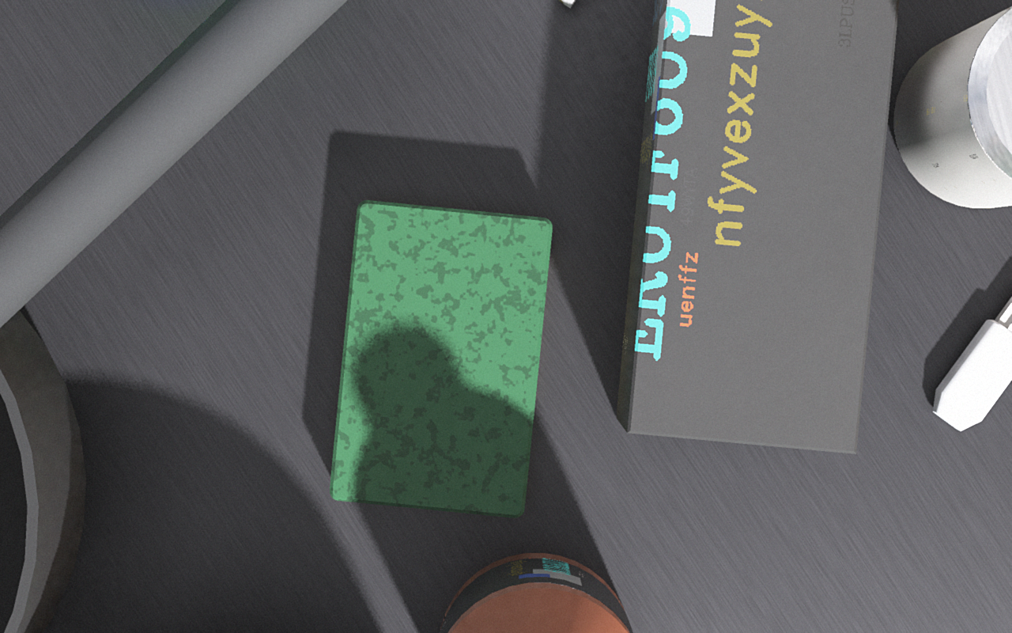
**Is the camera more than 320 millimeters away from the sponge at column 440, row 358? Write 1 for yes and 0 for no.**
1

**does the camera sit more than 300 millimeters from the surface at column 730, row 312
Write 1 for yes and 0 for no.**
1

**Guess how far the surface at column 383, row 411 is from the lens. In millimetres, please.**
766

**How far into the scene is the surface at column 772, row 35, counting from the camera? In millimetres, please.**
717

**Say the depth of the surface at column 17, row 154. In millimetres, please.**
790

